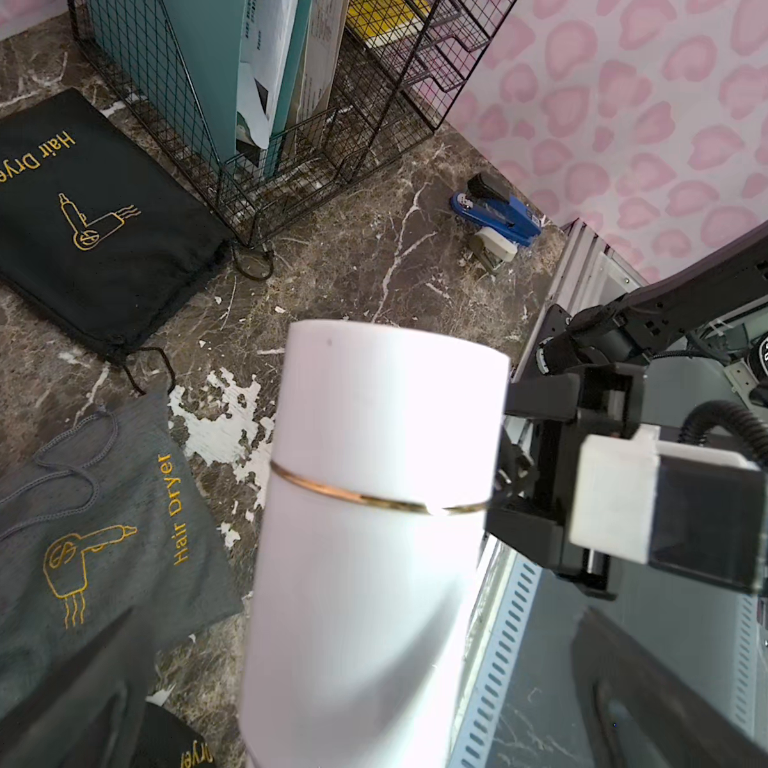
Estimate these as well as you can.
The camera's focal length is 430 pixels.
**Is the grey drawstring pouch at (89, 537) within a radius of 52 centimetres around the gripper fingertips?**
Yep.

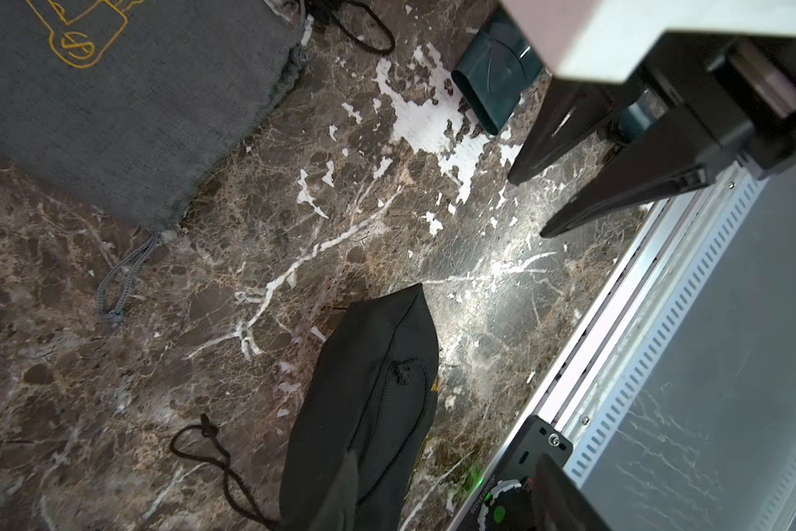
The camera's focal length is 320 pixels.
**Is the black drawstring pouch at (365, 413) within a radius of 7 centimetres around the gripper fingertips?**
Nope.

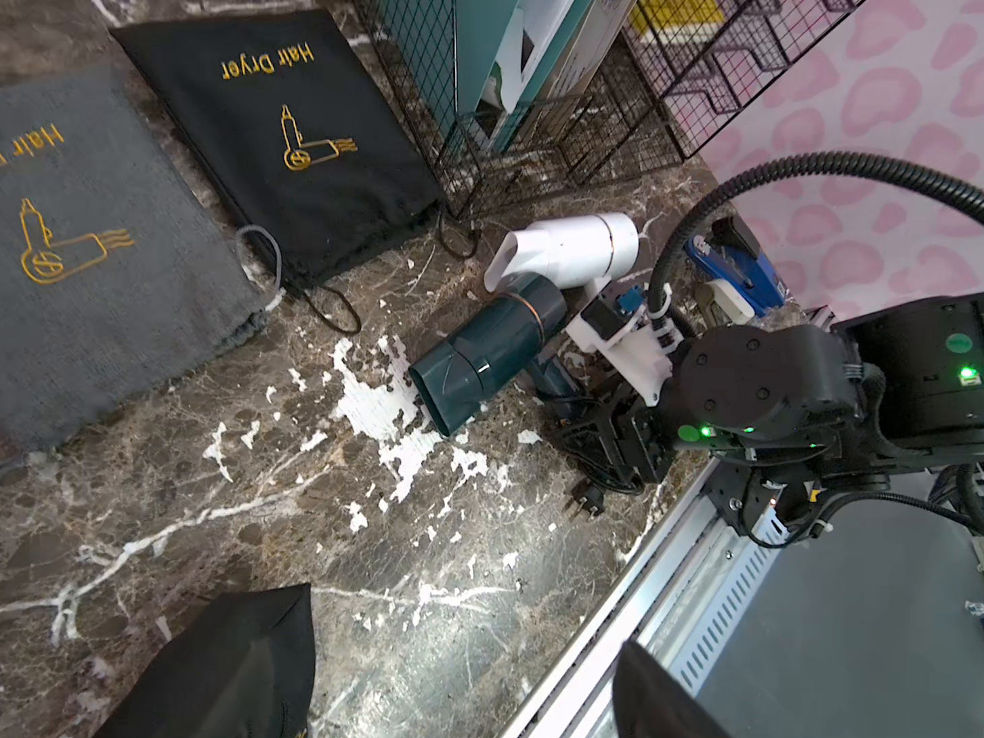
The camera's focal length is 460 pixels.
**Is the grey pouch at (17, 221) within a radius of 70 centimetres around the gripper fingertips?**
Yep.

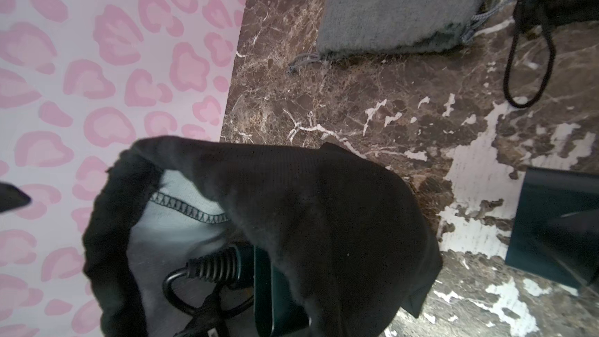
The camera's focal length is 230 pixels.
**Is the fabric at (379, 18) within a radius of 13 centimetres around the gripper fingertips?**
Nope.

